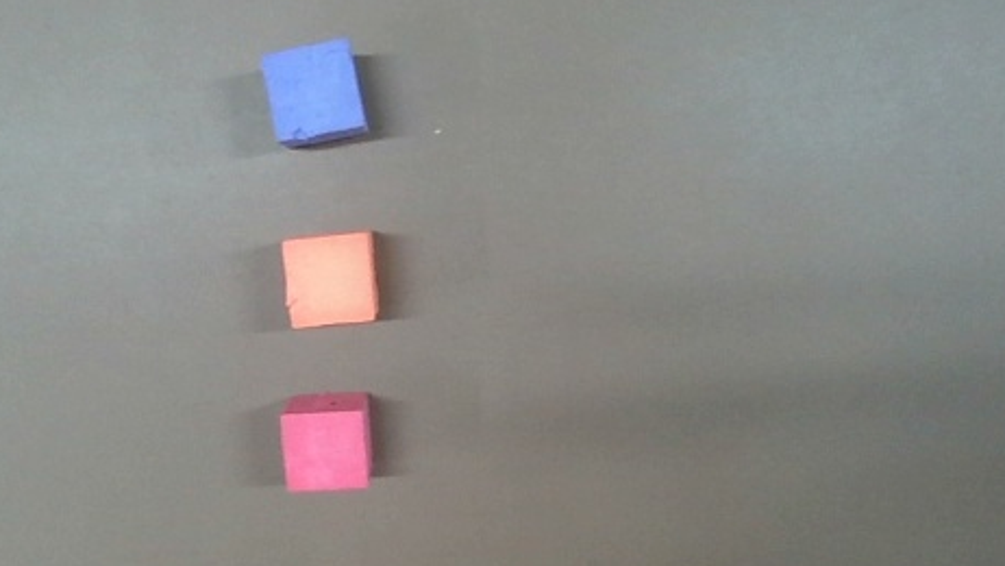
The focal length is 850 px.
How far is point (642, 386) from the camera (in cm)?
66.4
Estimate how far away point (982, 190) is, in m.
0.637
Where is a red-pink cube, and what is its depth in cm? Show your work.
Position in the image: (325, 443)
Endpoints: (327, 395), (327, 490)
Size in the image = 490 − 395 = 95 px
Physical size ≈ 7.1 cm
Depth = focal length × physical size / size in the image = 850 × 7.1 / 95 = 63.5 cm
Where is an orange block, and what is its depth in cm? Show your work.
Position in the image: (329, 279)
Endpoints: (286, 283), (377, 276)
Size in the image = √((377 − 286)² + (283 − 276)²) = 91 px
Physical size ≈ 6.4 cm
Depth = focal length × physical size / size in the image = 850 × 6.4 / 91 = 59.8 cm
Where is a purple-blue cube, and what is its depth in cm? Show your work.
Position in the image: (312, 92)
Endpoints: (304, 47), (324, 143)
Size in the image = √((324 − 304)² + (143 − 47)²) = 98 px
Physical size ≈ 6.4 cm
Depth = focal length × physical size / size in the image = 850 × 6.4 / 98 = 55.5 cm
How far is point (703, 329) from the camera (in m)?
0.656
